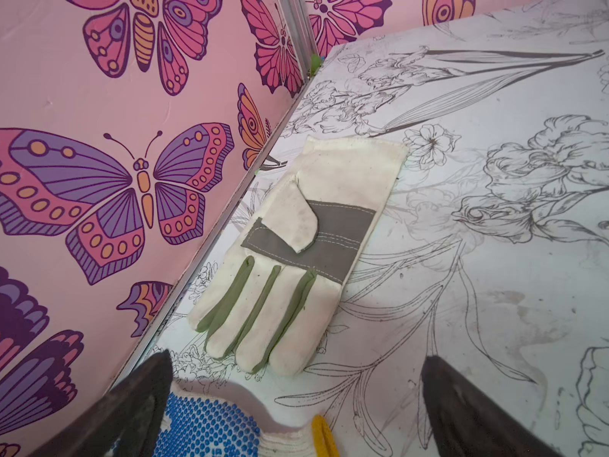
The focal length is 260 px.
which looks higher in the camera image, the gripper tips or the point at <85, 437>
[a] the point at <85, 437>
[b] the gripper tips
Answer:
b
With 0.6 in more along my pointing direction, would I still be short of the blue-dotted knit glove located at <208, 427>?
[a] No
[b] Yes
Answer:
b
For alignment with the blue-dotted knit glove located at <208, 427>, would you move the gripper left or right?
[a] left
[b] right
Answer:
a
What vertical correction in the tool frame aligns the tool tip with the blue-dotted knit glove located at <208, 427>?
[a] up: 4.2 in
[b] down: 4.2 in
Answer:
b
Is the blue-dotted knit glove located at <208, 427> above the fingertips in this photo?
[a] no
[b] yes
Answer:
a
